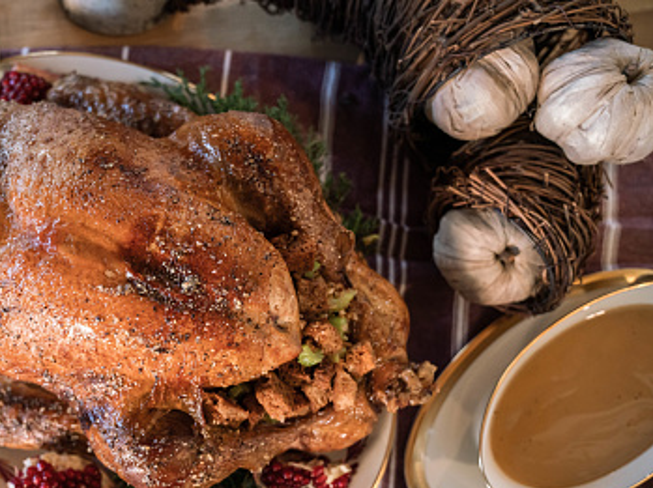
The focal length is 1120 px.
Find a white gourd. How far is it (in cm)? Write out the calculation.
Position in the image: (487, 257)
Endpoints: (440, 227), (537, 288)
Apparent span = sqrt((537 - 440)^2 + (288 - 227)^2) = 115 px
Physical span: about 8.7 cm
Distance from the camera = focal length * physical span / apparent span = 1120 * 8.7 / 115 = 84.7 cm
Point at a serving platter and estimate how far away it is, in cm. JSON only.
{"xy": [10, 460], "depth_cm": 87.6}
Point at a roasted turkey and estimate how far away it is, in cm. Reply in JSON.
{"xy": [150, 294], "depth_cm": 70.7}
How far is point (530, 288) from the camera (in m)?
0.85
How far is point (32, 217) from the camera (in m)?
0.72
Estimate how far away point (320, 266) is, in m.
0.77
